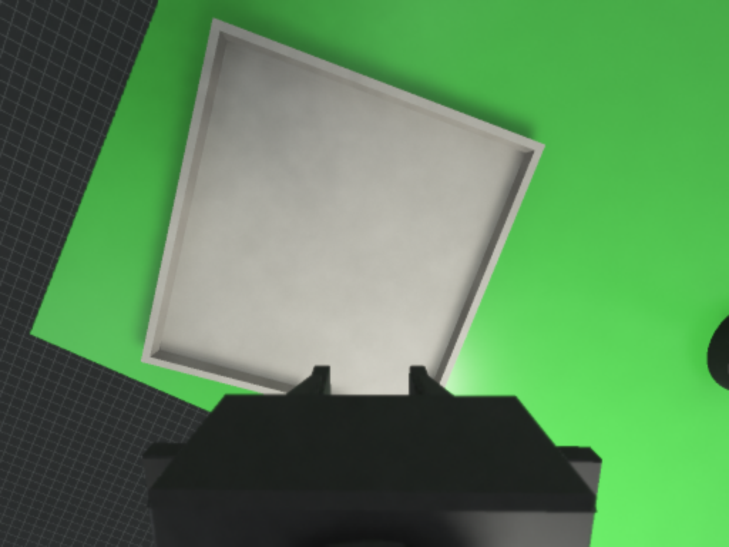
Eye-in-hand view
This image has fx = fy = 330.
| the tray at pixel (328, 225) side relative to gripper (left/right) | left |
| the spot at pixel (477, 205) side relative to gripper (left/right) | right |
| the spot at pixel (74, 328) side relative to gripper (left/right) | left |
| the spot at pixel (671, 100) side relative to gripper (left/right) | right |
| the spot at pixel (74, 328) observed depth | 25.7cm |
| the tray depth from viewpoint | 24.7cm |
